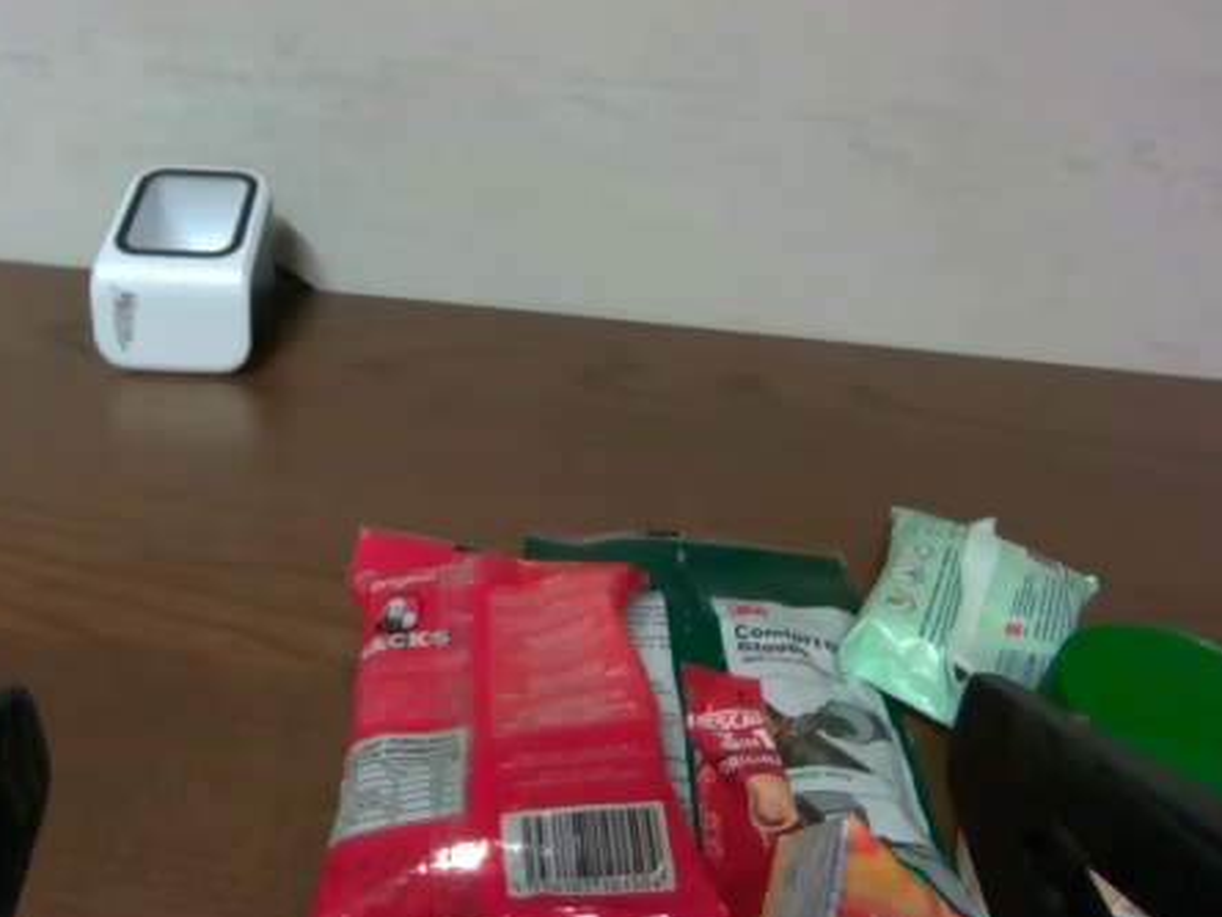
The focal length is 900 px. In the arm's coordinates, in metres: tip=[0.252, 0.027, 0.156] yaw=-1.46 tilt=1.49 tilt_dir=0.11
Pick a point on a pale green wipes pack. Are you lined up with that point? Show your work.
Pale green wipes pack: at (975, 604)
Going straight down, the gripper lands: below the picture
Error right in the picture ≈ 0.188 m
Error up in the picture ≈ 0.198 m
Picture right, in the arm's axes = (cos(yaw), sin(yaw)) = (cos(-1.46), sin(-1.46)) = (0.111, -0.994)
Picture up, in the arm's axes = (-sin(yaw), cos(yaw)) = (0.994, 0.111)
Move = error right * picture right + error up * picture up = 0.188 * (0.111, -0.994) + 0.198 * (0.994, 0.111) = (0.218, -0.165) m
Goal = tip + move = (0.252, 0.027) + (0.218, -0.165) = (0.470, -0.138) m
Distance to move = sqrt(0.218^2 + (-0.165)^2) = 0.273 m
Lined up (within 0.02 m)? 0.273 >= 0.02, so no
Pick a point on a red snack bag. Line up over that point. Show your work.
Red snack bag: at (749, 816)
Going straight down, the gripper lands: below the picture
Error right in the picture ≈ 0.080 m
Error up in the picture ≈ 0.106 m
Picture right, in the arm's axes = (cos(yaw), sin(yaw)) = (cos(-1.46), sin(-1.46)) = (0.111, -0.994)
Picture up, in the arm's axes = (-sin(yaw), cos(yaw)) = (0.994, 0.111)
Move = error right * picture right + error up * picture up = 0.080 * (0.111, -0.994) + 0.106 * (0.994, 0.111) = (0.114, -0.068) m
Goal = tip + move = (0.252, 0.027) + (0.114, -0.068) = (0.366, -0.041) m
Distance to move = sqrt(0.114^2 + (-0.068)^2) = 0.133 m
Lined up already (within 0.02 m)? 0.133 >= 0.02, so no
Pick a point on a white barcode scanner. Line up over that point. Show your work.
White barcode scanner: at (185, 265)
Going straight down, the gripper lands: below the picture
Error right in the picture ≈ -0.164 m
Error up in the picture ≈ 0.406 m
Picture right, in the arm's axes = (cos(yaw), sin(yaw)) = (cos(-1.46), sin(-1.46)) = (0.111, -0.994)
Picture up, in the arm's axes = (-sin(yaw), cos(yaw)) = (0.994, 0.111)
Move = error right * picture right + error up * picture up = -0.164 * (0.111, -0.994) + 0.406 * (0.994, 0.111) = (0.385, 0.208) m
Goal = tip + move = (0.252, 0.027) + (0.385, 0.208) = (0.637, 0.235) m
Distance to move = sqrt(0.385^2 + 0.208^2) = 0.438 m
Lined up already (within 0.02 m)? 0.438 >= 0.02, so no
